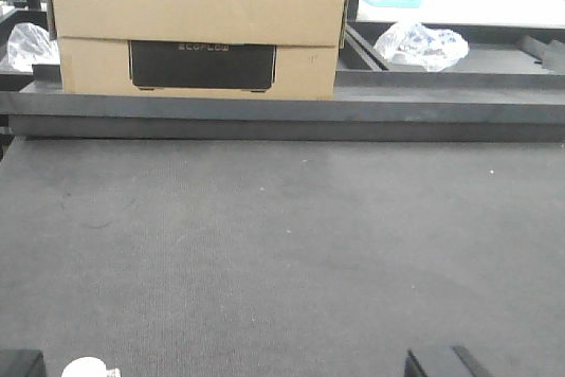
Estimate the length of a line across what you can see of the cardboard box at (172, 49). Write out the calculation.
Real size ≈ 46.2 cm
Edge pixels: (60, 49), (338, 49)
Size in the image = 338 - 60 = 278 px
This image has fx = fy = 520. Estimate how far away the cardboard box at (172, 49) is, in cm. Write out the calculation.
Distance from the camera = focal length × real size / size in the image = 520 × 46.2 / 278 = 86.4 cm
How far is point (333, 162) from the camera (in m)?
0.902
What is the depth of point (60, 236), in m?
0.685
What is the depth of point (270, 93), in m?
0.925
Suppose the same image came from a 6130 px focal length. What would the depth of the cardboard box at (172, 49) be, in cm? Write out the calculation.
Distance from the camera = focal length × real size / size in the image = 6130 × 46.2 / 278 = 1018.7 cm
